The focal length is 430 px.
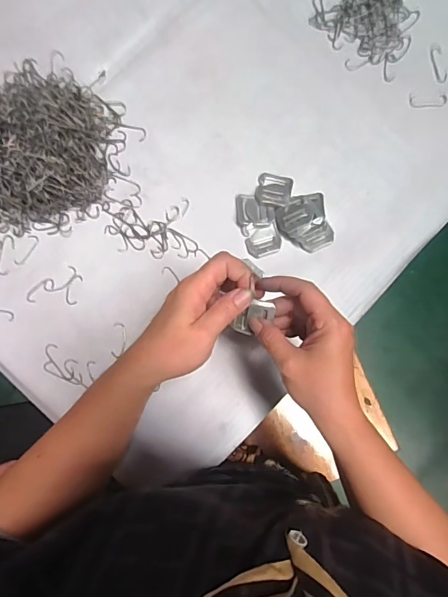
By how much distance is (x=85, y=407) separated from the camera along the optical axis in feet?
1.06

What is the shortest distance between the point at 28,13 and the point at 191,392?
1.514 feet

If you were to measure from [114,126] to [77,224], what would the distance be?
0.12 meters

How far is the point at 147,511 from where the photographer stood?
0.27 meters

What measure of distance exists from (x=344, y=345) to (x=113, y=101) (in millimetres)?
379

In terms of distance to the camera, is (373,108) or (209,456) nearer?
(209,456)

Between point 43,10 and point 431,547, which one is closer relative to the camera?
point 431,547

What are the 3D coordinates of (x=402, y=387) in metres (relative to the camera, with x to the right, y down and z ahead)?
(0.592, 0.300, 1.373)

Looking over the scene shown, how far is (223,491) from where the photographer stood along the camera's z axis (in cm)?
31.6

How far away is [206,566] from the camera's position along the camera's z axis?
228mm

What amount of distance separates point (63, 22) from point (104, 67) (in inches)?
2.71

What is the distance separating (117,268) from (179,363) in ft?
0.64

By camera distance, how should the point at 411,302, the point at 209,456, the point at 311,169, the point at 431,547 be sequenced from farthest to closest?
the point at 411,302, the point at 311,169, the point at 209,456, the point at 431,547

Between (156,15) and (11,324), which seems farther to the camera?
(156,15)

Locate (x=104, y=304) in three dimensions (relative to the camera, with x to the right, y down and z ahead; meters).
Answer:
(-0.131, 0.008, 0.472)

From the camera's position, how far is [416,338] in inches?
54.03

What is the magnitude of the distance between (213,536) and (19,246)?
37.4cm

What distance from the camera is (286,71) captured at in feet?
1.73

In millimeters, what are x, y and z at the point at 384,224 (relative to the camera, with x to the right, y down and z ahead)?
(186, -83, 501)

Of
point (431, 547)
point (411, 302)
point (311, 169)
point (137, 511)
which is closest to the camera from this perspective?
point (137, 511)

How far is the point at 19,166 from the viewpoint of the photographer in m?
0.44

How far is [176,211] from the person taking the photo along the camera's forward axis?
491mm

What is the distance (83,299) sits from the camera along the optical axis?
471mm
